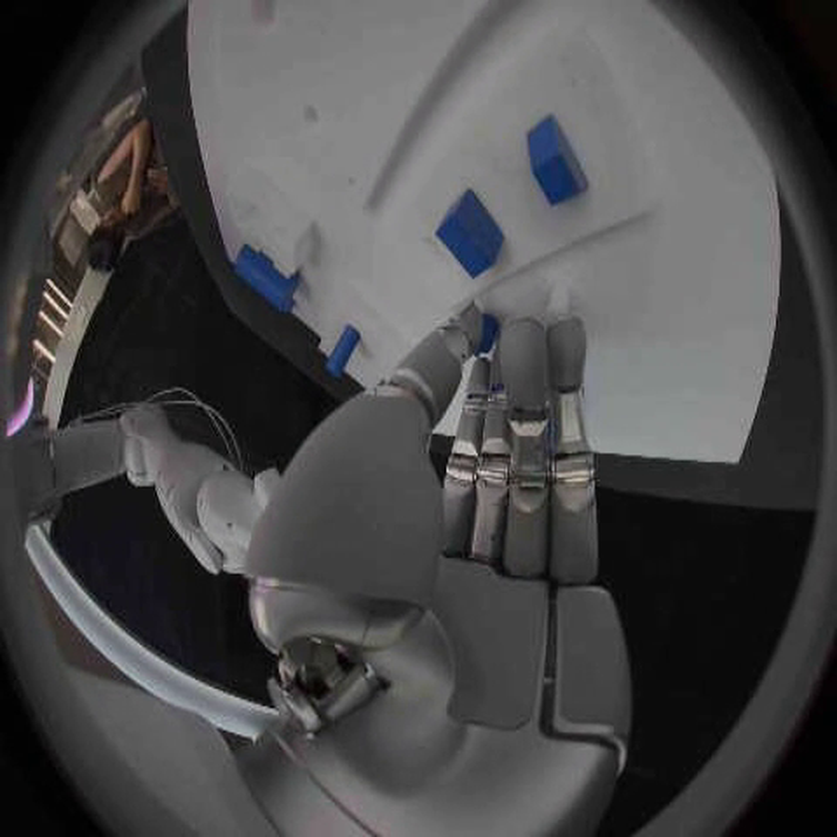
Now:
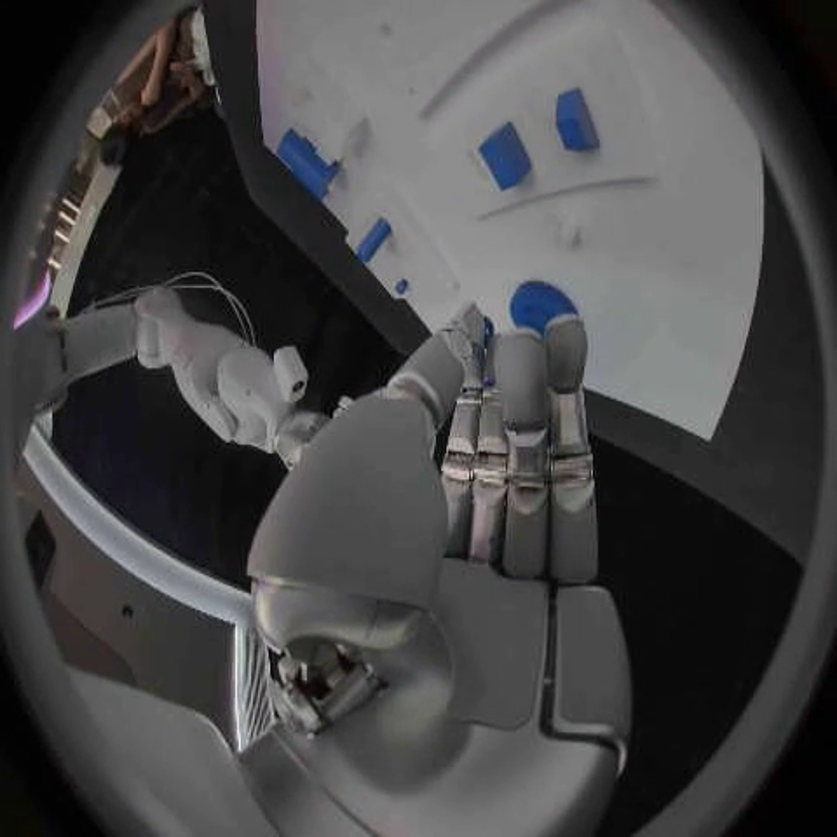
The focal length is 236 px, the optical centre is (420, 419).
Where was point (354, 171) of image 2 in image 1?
[314, 280]
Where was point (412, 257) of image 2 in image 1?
[385, 357]
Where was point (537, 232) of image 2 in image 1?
[521, 310]
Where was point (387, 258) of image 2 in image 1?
[362, 362]
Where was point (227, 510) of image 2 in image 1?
[234, 622]
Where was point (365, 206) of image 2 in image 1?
[330, 315]
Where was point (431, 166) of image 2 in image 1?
[389, 262]
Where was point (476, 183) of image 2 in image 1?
[442, 271]
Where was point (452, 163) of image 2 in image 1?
[411, 253]
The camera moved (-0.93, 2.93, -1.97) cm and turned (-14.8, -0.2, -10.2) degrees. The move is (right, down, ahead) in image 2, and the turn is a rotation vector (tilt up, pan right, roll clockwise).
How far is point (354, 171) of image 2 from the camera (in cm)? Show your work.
In image 1: (314, 280)
Lens distortion: too large to triangulate
Estimated depth ≈ 17.4 cm
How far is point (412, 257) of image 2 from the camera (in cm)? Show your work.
In image 1: (385, 357)
Lens distortion: too large to triangulate
Estimated depth ≈ 23.3 cm
